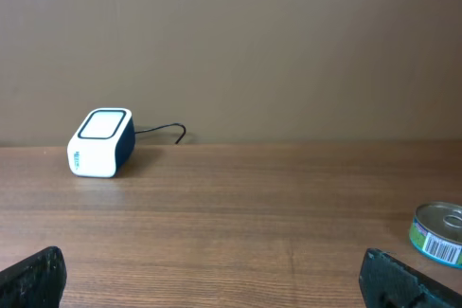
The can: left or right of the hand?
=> right
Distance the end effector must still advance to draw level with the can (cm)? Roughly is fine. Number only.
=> 19
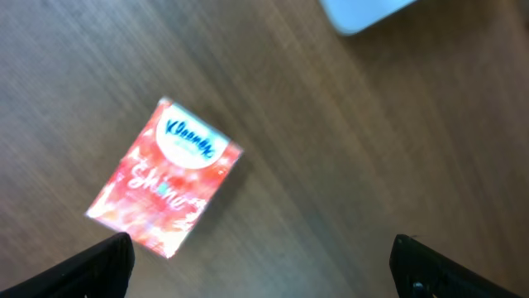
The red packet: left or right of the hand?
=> left
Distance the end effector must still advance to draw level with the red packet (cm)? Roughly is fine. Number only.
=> 5
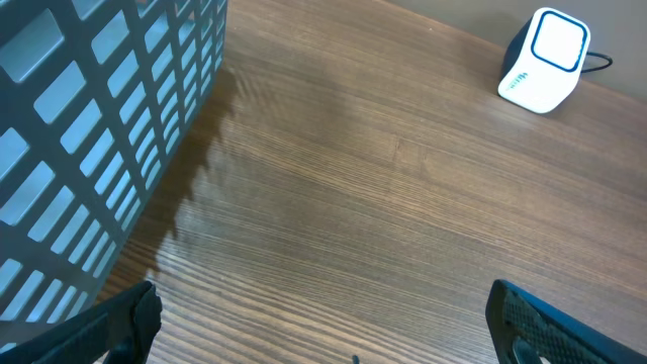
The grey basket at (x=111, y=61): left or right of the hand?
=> left
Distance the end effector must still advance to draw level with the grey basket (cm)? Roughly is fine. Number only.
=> 9
